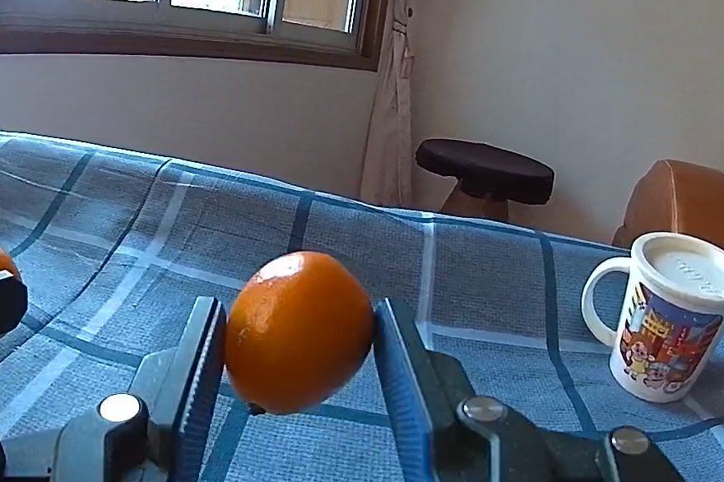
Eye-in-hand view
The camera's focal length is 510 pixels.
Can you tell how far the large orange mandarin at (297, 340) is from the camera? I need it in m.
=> 0.11
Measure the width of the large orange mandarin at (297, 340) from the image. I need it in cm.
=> 4
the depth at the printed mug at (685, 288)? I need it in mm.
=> 239
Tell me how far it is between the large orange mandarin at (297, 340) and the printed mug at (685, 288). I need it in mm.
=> 276
